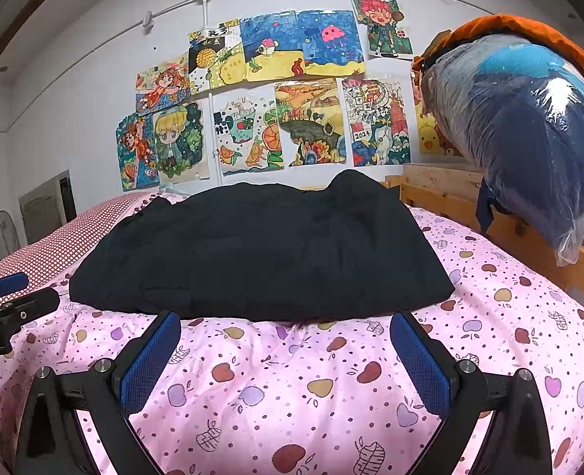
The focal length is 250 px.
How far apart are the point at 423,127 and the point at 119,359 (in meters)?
1.158

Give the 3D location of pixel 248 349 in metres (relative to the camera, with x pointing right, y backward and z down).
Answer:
(-0.037, -0.199, 0.096)

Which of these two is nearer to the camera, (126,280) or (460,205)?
(126,280)

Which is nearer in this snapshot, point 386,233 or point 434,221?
point 386,233

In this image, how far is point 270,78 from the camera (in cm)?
87.0

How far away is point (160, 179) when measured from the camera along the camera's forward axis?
1018mm

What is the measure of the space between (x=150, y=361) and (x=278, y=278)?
0.168 metres

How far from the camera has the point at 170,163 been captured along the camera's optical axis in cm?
99.6

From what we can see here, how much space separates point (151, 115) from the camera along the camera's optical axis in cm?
92.9

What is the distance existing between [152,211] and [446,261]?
16.19 inches

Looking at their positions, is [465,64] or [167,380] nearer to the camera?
[167,380]

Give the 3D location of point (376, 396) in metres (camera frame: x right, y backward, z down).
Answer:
(0.057, -0.134, 0.104)

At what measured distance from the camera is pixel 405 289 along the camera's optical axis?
224 mm

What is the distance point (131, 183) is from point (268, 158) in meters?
0.697

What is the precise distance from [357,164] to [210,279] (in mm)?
870

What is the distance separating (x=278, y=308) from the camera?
0.779ft

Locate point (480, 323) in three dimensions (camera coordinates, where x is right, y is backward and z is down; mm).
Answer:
(168, -166, 75)

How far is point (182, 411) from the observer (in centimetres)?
13.2

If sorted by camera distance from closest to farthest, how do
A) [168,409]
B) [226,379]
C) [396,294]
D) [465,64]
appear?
[168,409] → [226,379] → [396,294] → [465,64]

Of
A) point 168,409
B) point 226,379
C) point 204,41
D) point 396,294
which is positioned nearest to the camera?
point 168,409

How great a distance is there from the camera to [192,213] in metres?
0.306

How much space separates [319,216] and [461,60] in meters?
0.431

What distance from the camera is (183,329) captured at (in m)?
0.237
